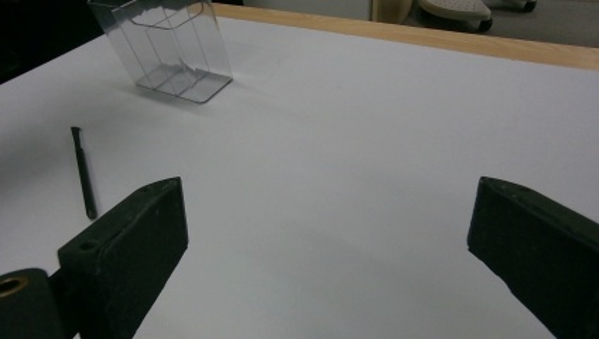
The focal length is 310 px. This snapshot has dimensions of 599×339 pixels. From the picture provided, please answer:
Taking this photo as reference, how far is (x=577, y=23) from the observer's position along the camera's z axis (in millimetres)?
1554

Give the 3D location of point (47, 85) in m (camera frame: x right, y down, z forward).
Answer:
(-0.348, -0.116, 0.421)

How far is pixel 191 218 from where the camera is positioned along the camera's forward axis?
0.240 m

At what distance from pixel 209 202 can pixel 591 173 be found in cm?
29.1

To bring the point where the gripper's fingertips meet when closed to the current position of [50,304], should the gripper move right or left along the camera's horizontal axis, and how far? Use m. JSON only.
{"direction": "left", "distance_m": 0.050}

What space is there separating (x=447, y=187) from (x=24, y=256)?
32.6 cm

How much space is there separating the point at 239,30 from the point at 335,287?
1.378 feet

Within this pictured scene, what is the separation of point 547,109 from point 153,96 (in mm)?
414

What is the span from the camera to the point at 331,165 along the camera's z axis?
0.855 feet

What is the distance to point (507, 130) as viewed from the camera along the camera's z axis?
0.265 m

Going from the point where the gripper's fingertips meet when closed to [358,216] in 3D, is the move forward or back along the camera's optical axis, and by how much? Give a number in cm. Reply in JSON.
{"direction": "forward", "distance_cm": 11.1}

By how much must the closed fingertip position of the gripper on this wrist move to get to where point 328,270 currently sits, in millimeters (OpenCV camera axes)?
(10, 59, 86)

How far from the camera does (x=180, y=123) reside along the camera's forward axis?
0.326 meters

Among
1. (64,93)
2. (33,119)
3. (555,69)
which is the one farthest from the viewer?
(64,93)

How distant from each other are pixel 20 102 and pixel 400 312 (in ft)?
1.655

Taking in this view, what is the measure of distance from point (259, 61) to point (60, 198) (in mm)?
264

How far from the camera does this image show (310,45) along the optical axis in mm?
411

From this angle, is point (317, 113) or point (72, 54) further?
point (72, 54)

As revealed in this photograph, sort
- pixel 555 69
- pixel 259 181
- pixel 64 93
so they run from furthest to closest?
pixel 64 93 → pixel 555 69 → pixel 259 181

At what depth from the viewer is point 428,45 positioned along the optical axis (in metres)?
0.417

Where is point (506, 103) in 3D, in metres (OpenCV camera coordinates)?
(0.197, -0.062, 0.290)

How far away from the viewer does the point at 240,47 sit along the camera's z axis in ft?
1.419

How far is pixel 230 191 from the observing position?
0.254 m

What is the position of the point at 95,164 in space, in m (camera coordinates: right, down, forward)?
(-0.198, -0.004, 0.297)

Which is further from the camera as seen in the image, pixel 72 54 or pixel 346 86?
pixel 72 54

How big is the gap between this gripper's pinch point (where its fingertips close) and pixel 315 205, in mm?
125

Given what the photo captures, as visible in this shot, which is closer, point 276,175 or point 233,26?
point 276,175
